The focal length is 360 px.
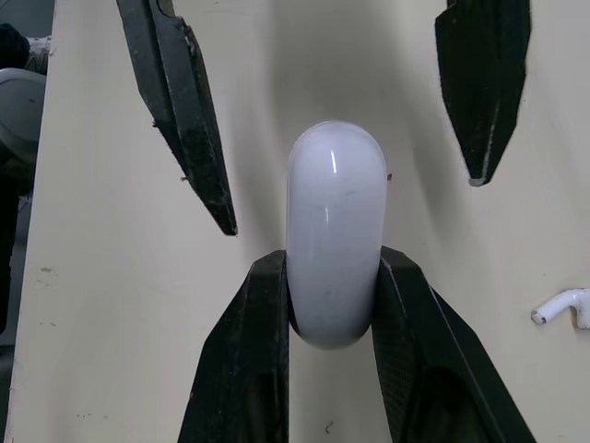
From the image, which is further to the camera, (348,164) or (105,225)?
(105,225)

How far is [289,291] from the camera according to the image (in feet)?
0.26

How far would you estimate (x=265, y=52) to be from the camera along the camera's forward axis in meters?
0.19

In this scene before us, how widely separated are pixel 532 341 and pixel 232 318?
0.505 feet

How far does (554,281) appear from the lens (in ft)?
0.55

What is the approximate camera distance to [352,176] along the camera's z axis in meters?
0.07

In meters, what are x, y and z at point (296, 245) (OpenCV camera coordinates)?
(0.000, 0.005, 0.075)

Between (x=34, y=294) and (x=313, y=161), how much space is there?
0.15 m

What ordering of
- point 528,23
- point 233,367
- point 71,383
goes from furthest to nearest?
point 71,383 → point 528,23 → point 233,367

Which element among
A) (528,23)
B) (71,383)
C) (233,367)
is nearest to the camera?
(233,367)

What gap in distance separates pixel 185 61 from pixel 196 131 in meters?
0.02

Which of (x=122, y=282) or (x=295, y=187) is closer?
(x=295, y=187)

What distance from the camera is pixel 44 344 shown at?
154 millimetres

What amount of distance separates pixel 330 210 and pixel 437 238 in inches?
4.53

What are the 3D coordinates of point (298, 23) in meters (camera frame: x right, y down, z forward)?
(0.001, -0.109, 0.194)

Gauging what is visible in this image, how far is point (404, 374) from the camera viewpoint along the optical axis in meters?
0.07

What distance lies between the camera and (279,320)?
6.5 cm

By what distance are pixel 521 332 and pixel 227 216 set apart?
0.15 metres

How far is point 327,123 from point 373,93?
0.402 feet

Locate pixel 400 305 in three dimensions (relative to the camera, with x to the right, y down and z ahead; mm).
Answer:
(19, 15, 67)

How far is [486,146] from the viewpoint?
0.10 metres

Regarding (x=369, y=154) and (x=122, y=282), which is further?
(x=122, y=282)

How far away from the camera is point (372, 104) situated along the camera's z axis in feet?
0.61
